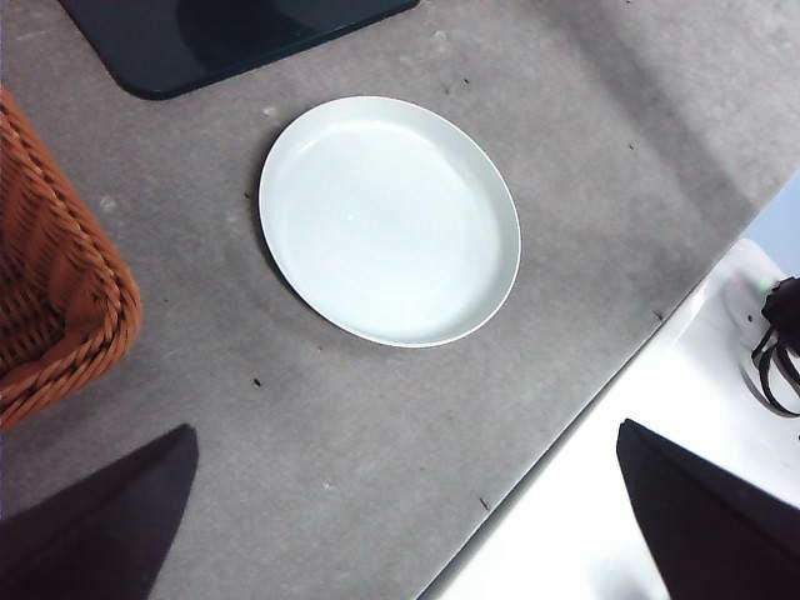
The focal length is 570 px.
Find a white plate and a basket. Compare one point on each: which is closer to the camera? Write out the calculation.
White plate: pixel (390, 224), depth: about 39.9 cm
Basket: pixel (70, 306), depth: about 28.8 cm
Depths: 28.8 < 39.9
Closer: basket
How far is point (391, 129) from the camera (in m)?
0.422
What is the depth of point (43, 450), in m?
0.287
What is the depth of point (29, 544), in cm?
7.7
